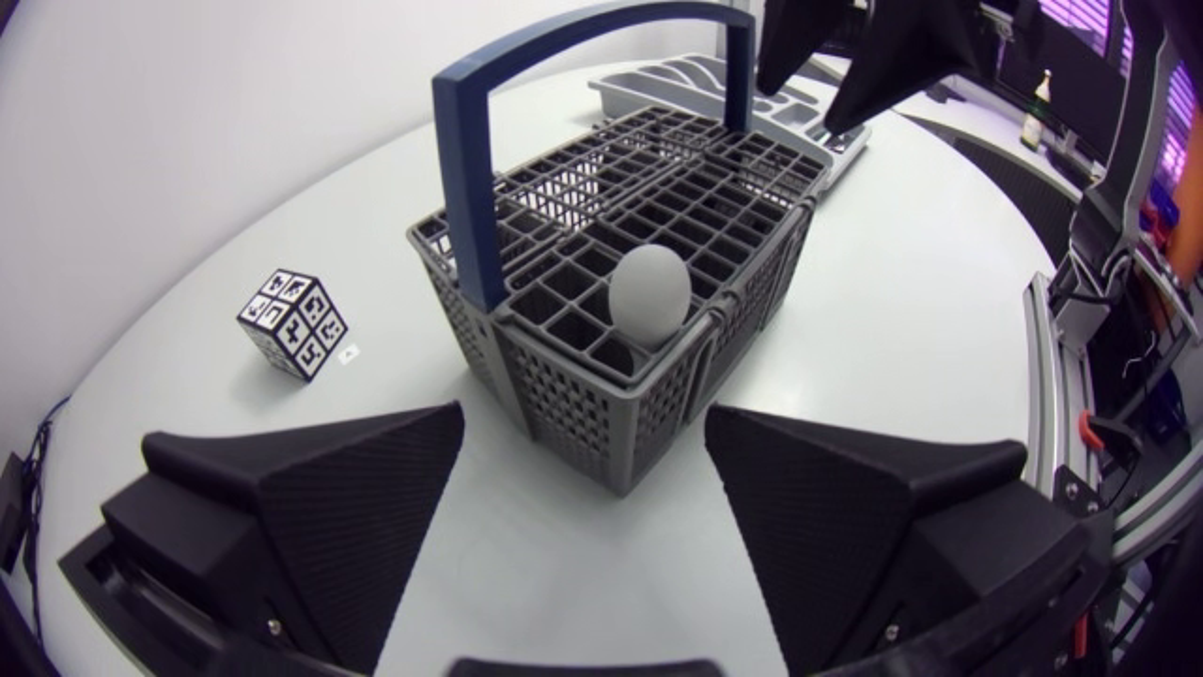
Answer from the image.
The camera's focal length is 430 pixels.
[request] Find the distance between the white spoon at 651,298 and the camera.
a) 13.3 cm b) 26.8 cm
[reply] a
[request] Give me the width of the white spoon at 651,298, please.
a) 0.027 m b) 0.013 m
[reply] a
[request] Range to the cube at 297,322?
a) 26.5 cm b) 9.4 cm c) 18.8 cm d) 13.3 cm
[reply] a
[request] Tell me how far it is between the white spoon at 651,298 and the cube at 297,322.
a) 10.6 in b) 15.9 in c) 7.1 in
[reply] a
